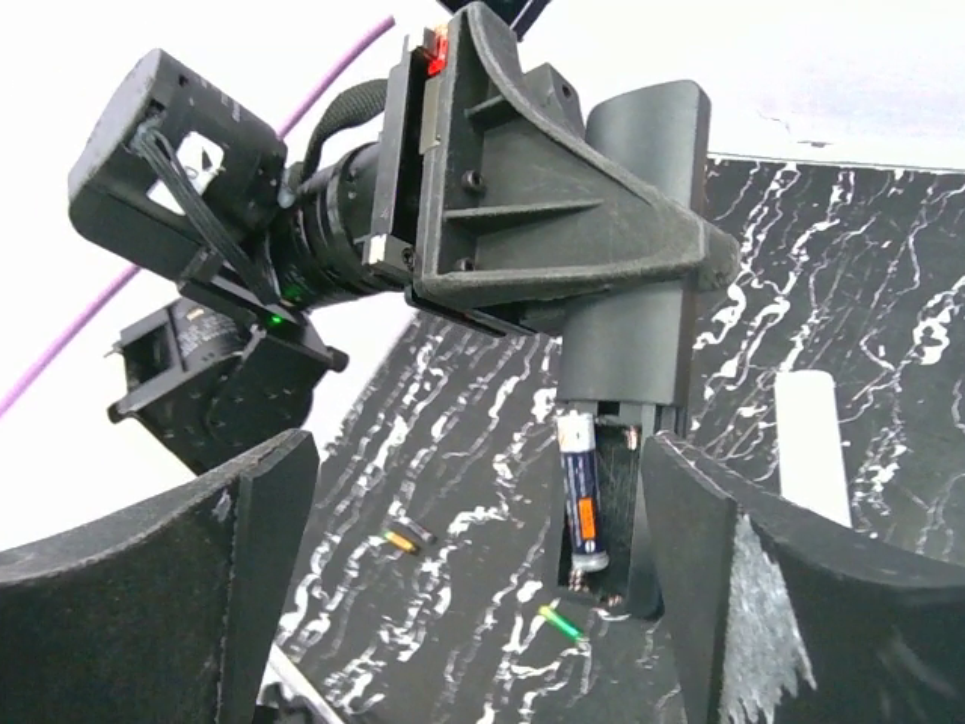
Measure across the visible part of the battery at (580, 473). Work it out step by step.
True span ≈ 4.3 cm
Edge pixels: (574, 410), (590, 572)
Apparent span = √((590 - 574)² + (572 - 410)²) = 163 px
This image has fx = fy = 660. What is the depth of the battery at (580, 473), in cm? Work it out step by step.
Distance from the camera = focal length · true span / apparent span = 660 · 4.3 / 163 = 17.4 cm
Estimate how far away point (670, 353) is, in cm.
17.3
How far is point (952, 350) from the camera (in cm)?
51.2
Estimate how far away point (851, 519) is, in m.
0.484
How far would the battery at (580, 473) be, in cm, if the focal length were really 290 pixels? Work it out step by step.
Distance from the camera = focal length · true span / apparent span = 290 · 4.3 / 163 = 7.7 cm
